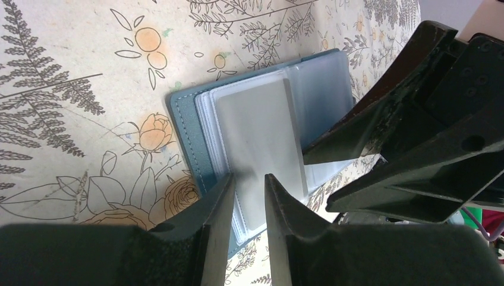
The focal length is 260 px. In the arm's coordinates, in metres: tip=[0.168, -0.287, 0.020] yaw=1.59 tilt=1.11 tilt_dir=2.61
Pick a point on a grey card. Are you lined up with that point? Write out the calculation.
Grey card: at (256, 115)
Spot straight below the gripper: (238, 176)
Gap right in the picture: about 0.015 m
Gap up in the picture: about 0.038 m
Picture right, in the arm's axes = (cos(yaw), sin(yaw)) = (cos(1.59), sin(1.59)) = (-0.019, 1.000)
Picture up, in the arm's axes = (-sin(yaw), cos(yaw)) = (-1.000, -0.019)
Move = gap right * picture right + gap up * picture up = 0.015 * (-0.019, 1.000) + 0.038 * (-1.000, -0.019) = (-0.038, 0.014) m
Goal = tip + move = (0.168, -0.287) + (-0.038, 0.014) = (0.130, -0.273) m
Distance to move = sqrt((-0.038)^2 + 0.014^2) = 0.040 m
Lined up (within 0.02 m)? 0.040 >= 0.02, so no
